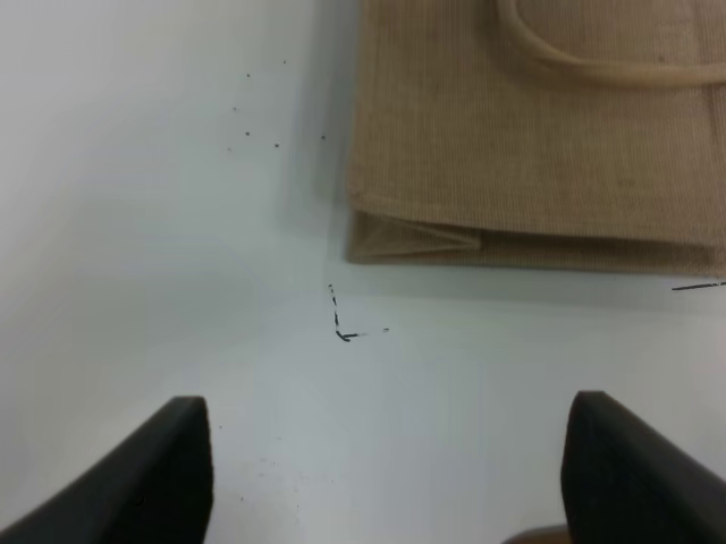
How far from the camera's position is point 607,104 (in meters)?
0.46

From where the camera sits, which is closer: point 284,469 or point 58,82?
point 284,469

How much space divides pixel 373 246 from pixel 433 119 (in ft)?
0.33

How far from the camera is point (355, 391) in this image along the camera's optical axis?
1.275 ft

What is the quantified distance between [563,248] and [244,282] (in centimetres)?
19.5

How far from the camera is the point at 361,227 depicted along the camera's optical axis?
1.371ft

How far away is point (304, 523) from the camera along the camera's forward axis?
0.35m

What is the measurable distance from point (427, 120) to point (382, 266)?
0.331 ft

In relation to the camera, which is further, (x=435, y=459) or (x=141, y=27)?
(x=141, y=27)

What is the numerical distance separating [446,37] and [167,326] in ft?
0.91

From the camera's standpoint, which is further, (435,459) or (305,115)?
(305,115)

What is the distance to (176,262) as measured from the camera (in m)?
0.43

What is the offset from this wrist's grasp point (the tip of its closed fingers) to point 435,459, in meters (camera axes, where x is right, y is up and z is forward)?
(0.032, -0.068, 0.247)

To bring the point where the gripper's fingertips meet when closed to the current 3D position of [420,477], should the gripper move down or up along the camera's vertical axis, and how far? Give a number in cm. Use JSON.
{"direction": "down", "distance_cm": 7.7}

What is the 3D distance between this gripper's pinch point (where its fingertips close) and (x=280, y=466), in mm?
255

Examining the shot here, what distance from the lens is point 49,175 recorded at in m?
0.46

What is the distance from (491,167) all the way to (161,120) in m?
0.23

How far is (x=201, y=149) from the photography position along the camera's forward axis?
0.48 m

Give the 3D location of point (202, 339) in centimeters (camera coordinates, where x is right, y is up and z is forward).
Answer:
(-9.7, -3.7, 40.0)

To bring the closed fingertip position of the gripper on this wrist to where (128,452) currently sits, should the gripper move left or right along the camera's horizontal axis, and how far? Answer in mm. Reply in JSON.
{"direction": "left", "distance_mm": 38}

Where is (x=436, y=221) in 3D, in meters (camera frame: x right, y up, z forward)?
(0.039, 0.032, 0.399)

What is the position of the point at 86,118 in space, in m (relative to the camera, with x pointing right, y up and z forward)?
(-0.197, 0.110, 0.484)

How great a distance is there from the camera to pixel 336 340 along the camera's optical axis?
1.328ft

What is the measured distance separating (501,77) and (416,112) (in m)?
0.07

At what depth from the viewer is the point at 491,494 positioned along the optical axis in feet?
1.19
